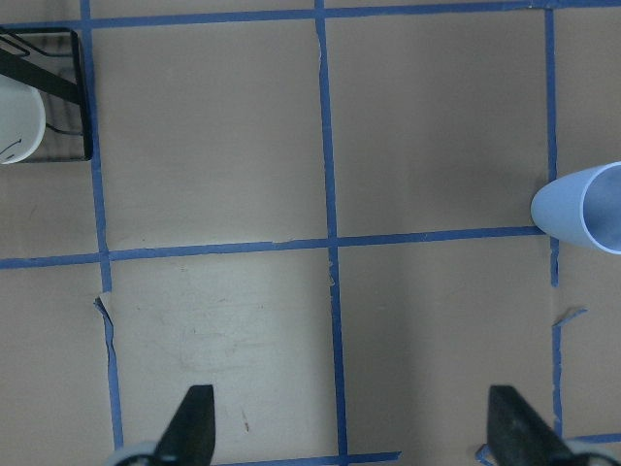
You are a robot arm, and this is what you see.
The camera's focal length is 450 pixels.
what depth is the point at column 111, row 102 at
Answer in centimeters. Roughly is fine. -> 47 centimeters
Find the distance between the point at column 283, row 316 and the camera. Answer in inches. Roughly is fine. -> 19 inches
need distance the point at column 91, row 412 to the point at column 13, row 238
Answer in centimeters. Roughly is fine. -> 20 centimeters
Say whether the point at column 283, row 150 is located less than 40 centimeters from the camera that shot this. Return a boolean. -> false
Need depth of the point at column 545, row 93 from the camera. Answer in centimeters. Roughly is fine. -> 48 centimeters
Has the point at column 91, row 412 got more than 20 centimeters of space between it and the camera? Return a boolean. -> true
